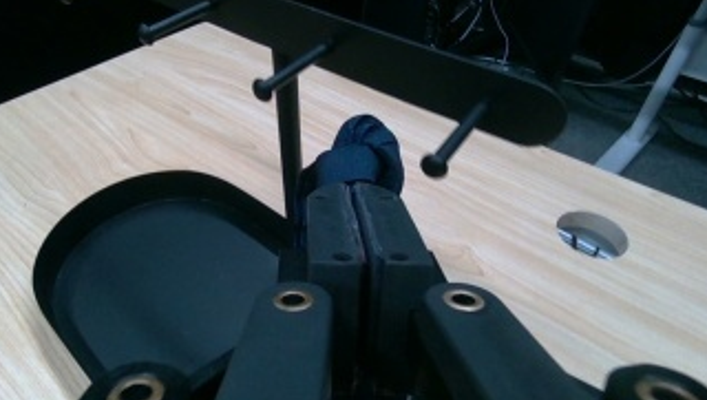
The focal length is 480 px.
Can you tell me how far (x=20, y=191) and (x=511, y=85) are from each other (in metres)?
0.412

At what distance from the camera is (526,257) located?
357 millimetres

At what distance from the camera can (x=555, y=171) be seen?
0.431m

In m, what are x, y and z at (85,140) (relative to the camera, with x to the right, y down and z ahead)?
(-0.263, -0.058, 0.448)

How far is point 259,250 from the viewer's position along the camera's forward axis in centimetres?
34.7

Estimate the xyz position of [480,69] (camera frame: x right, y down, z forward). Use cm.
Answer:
(4.1, -4.3, 16.3)

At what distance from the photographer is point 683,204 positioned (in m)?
0.405

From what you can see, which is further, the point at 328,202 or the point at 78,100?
the point at 78,100

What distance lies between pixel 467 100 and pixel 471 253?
20.4 centimetres

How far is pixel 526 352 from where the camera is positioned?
0.204ft

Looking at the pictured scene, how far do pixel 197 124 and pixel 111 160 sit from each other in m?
0.090

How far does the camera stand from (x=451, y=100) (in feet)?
0.576

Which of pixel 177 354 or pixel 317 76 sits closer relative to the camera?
pixel 177 354

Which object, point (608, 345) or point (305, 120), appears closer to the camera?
point (608, 345)

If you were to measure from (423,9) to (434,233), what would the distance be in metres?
1.352

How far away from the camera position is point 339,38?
0.618 feet

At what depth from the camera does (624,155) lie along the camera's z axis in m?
1.461
